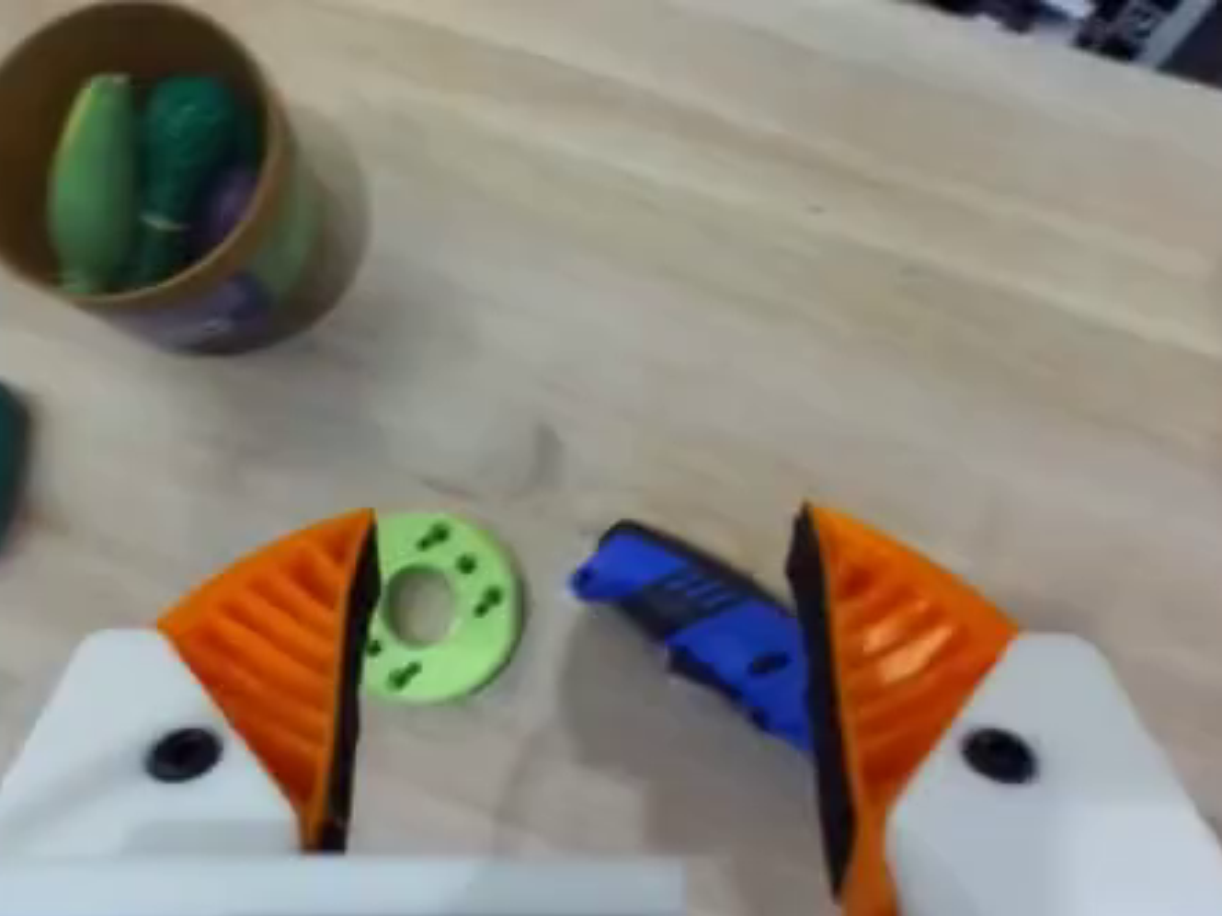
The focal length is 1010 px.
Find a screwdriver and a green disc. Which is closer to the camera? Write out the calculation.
Screwdriver: pixel (699, 624), depth: about 43.1 cm
Green disc: pixel (426, 605), depth: about 47.7 cm
Compare the depths: 43.1 < 47.7
Answer: screwdriver
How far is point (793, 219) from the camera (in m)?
0.501
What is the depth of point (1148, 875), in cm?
11.8
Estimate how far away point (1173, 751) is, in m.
0.444
